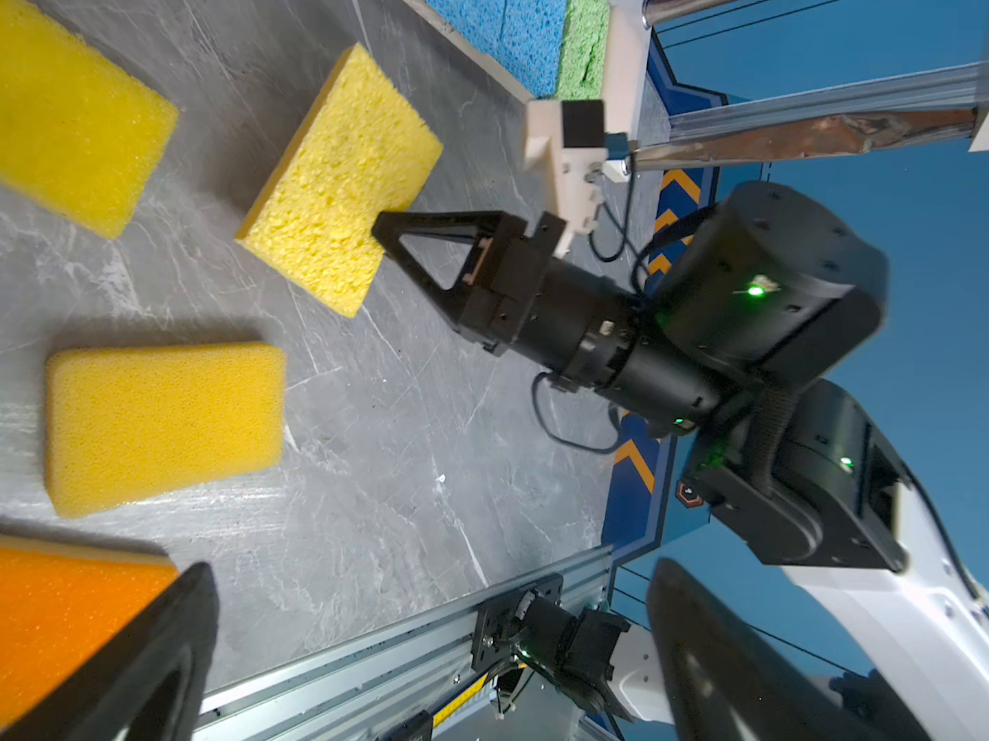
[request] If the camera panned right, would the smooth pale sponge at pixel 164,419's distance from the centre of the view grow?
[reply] Yes
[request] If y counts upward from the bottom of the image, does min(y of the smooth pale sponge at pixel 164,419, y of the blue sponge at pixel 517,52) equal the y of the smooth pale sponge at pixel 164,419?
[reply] Yes
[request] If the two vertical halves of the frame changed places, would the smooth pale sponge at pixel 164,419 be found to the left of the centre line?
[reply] No
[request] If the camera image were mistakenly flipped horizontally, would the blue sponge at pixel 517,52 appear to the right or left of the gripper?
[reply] Left
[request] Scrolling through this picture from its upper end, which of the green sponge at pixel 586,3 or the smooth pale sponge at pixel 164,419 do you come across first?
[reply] The green sponge
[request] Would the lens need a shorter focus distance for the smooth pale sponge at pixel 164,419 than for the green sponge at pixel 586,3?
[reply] Yes
